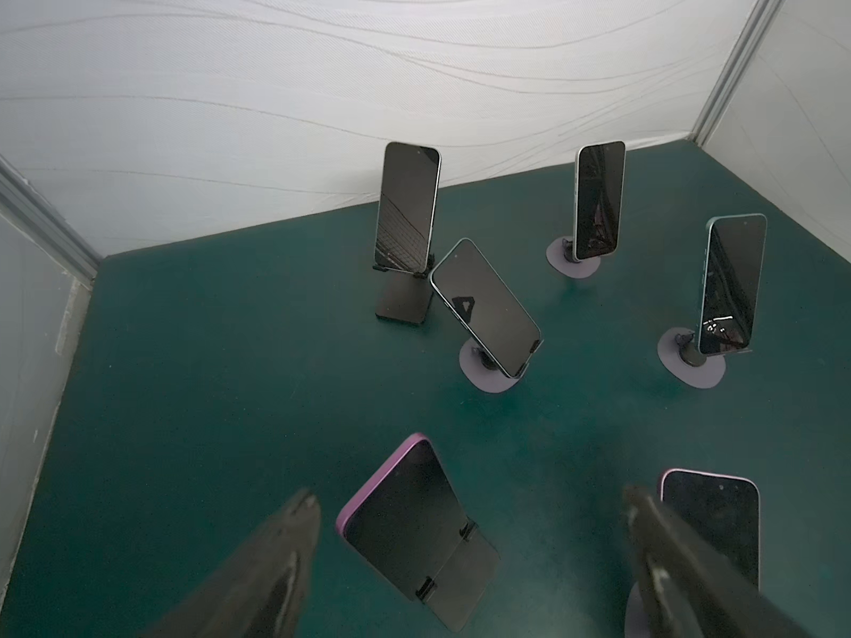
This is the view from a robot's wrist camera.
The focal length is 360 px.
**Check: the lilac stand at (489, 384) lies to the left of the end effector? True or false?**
False

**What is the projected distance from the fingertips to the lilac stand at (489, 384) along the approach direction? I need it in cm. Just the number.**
29.8

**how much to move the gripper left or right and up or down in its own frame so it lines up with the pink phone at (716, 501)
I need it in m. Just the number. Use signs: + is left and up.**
(-0.183, -0.150)

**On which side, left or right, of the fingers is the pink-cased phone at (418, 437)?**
left

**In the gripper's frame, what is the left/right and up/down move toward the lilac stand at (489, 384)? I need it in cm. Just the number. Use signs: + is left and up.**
(-2.7, -19.3)

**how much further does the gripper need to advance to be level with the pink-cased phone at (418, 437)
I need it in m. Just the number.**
0.111

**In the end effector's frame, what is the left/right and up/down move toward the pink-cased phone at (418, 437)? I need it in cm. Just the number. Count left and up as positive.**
(3.2, -8.6)

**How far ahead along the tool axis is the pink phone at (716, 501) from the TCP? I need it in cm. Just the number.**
11.1

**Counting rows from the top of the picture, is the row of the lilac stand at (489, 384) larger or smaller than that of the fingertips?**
Smaller

